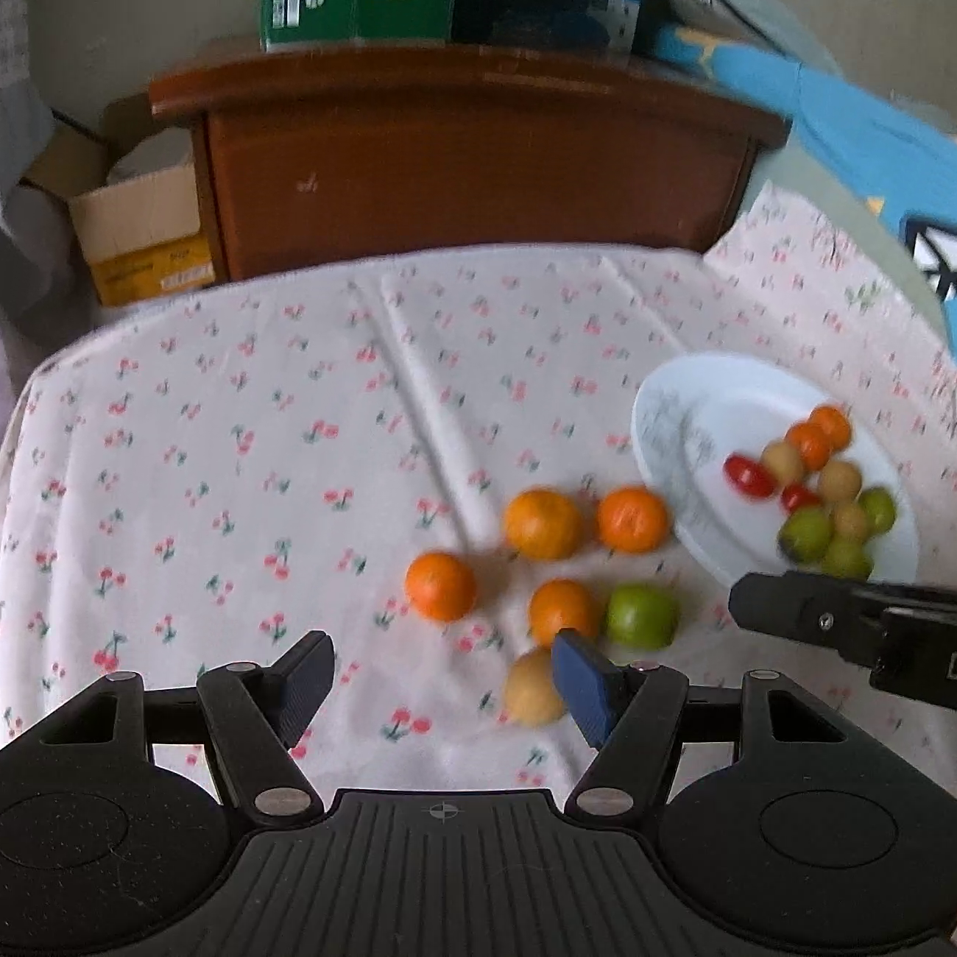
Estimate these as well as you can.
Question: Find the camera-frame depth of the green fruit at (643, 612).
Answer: 20.6 centimetres or so.

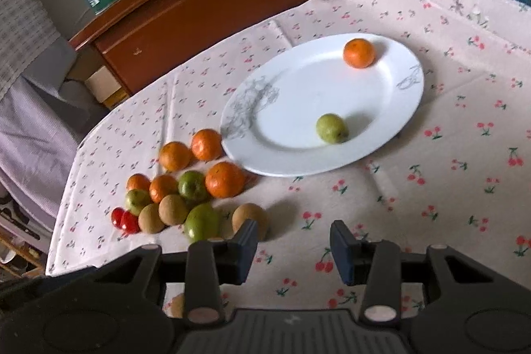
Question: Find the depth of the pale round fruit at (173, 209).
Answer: 24.8 centimetres or so.

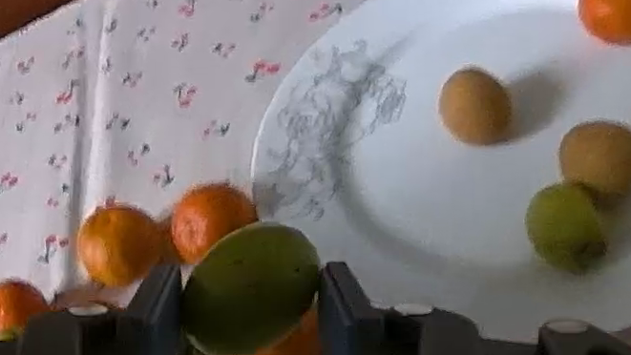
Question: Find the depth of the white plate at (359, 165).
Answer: 27.4 centimetres or so.

